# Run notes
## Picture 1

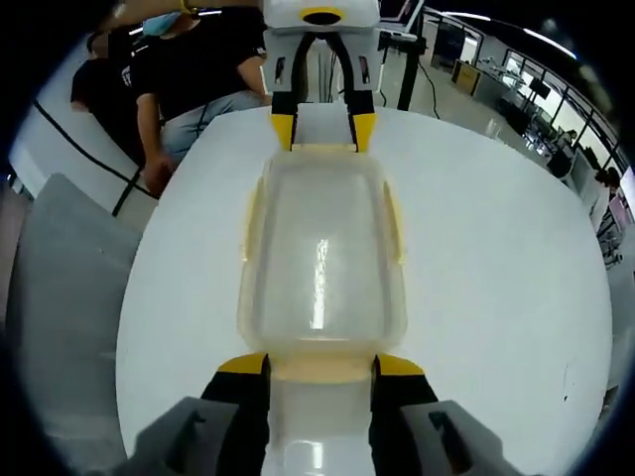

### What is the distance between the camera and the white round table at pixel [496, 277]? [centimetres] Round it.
16 centimetres

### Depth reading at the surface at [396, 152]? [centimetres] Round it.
23 centimetres

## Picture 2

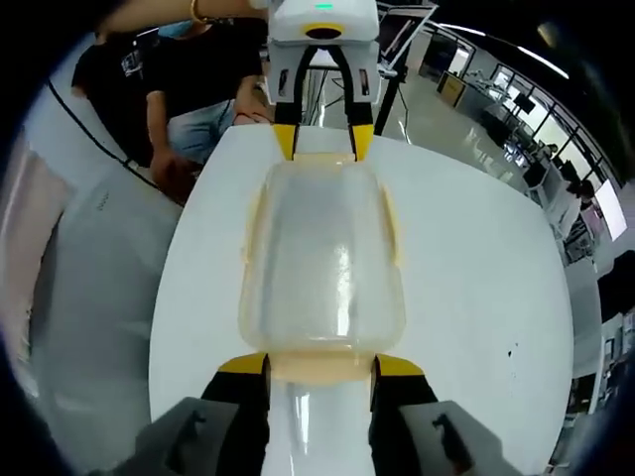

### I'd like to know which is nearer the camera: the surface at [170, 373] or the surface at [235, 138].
the surface at [170, 373]

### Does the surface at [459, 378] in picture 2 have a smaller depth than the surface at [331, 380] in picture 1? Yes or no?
no

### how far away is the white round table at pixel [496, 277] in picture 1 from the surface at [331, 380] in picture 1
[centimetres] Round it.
19 centimetres

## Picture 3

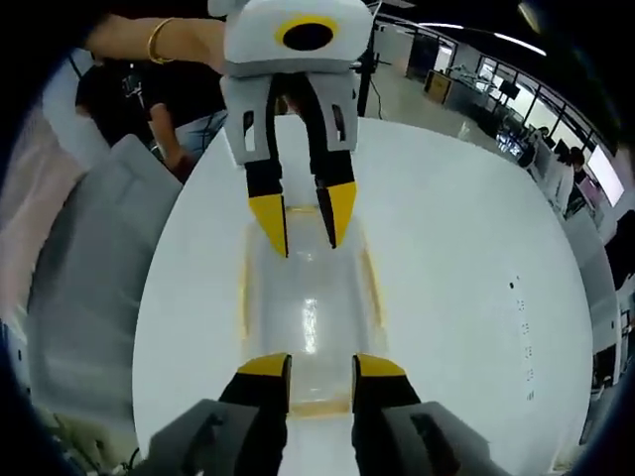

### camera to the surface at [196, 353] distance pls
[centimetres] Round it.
19 centimetres

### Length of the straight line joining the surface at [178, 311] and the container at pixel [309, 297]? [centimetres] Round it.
17 centimetres

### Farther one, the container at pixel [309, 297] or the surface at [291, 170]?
the surface at [291, 170]

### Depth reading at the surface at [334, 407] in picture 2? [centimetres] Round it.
20 centimetres

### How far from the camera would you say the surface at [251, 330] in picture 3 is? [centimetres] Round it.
21 centimetres

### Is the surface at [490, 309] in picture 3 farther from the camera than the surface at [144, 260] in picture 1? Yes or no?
yes

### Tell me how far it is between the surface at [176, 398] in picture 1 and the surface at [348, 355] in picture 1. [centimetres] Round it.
15 centimetres

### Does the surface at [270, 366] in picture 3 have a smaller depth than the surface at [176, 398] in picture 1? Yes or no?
yes

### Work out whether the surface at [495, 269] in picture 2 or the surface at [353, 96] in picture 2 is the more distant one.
the surface at [495, 269] in picture 2

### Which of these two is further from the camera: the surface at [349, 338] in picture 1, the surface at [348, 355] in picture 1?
the surface at [349, 338] in picture 1

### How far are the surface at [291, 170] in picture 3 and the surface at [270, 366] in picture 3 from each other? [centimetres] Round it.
33 centimetres

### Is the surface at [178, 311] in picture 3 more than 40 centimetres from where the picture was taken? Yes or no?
no

